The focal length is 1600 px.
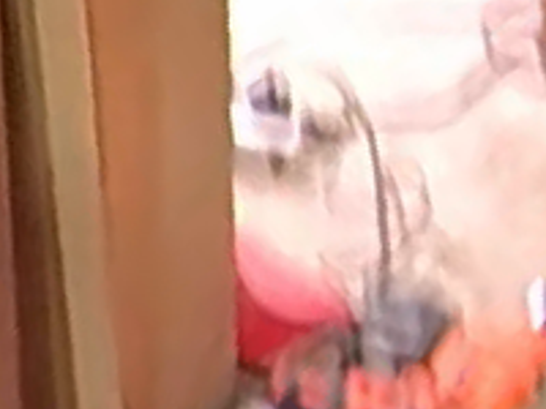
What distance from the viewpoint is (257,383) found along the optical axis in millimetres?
1421

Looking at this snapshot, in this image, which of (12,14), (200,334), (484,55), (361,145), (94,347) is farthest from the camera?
(484,55)

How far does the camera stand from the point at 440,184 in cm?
168.0

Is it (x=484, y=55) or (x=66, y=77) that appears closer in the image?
(x=66, y=77)

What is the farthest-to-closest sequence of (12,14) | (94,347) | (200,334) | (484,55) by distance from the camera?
(484,55), (200,334), (94,347), (12,14)

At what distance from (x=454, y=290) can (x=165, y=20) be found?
49.6 centimetres

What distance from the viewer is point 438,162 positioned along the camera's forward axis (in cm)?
171.4

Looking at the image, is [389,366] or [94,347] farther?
[389,366]

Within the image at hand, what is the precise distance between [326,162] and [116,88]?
591 mm

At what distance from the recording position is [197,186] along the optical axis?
4.080 feet

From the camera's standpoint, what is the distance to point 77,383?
1.129 metres

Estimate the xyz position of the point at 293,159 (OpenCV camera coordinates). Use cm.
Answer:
(2.2, -4.7, 167.9)

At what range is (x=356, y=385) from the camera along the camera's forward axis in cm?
138.3

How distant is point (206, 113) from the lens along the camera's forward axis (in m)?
1.217

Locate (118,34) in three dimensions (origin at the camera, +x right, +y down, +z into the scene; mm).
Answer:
(-103, -114, 1077)

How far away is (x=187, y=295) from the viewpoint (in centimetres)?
128.0

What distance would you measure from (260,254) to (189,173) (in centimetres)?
28.4

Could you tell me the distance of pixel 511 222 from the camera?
160.6 centimetres

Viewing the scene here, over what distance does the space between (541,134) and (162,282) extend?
2.179 ft

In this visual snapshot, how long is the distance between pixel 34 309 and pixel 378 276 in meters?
0.497

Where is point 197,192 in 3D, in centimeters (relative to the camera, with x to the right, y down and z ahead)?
(-5.8, -1.0, 124.6)

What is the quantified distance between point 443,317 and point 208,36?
39.0cm

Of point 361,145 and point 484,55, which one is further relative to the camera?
point 484,55
